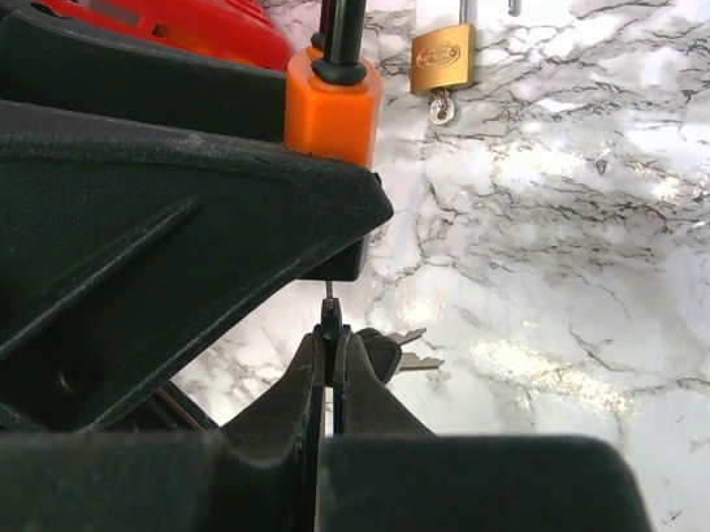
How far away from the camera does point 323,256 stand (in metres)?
0.102

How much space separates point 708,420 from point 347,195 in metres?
0.200

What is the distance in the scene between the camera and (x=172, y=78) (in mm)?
127

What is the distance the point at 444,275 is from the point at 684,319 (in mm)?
119

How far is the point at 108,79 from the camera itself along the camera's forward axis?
0.125m

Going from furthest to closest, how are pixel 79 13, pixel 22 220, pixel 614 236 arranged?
pixel 79 13 → pixel 614 236 → pixel 22 220

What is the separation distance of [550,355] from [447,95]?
0.149 meters

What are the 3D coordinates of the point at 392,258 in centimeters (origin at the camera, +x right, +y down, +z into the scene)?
(2.3, -0.5, 31.4)

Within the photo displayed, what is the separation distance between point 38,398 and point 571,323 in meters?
0.221

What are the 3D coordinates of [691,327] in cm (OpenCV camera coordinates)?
(14.1, 2.6, 21.1)

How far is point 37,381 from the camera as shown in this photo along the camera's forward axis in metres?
0.096

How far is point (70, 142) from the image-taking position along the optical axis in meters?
0.079

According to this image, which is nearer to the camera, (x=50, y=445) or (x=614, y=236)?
(x=50, y=445)

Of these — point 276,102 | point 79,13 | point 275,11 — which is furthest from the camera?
point 275,11

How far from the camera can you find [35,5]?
127 millimetres

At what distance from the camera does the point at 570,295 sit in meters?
0.244

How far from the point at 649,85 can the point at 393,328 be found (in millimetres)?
182

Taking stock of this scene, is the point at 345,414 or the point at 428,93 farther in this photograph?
the point at 428,93

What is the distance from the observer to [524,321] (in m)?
0.259

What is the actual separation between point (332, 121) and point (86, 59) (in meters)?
0.069

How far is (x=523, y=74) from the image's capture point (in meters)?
0.259

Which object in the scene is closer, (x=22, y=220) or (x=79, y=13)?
(x=22, y=220)

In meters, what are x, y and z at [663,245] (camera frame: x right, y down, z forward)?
(0.133, -0.009, 0.218)
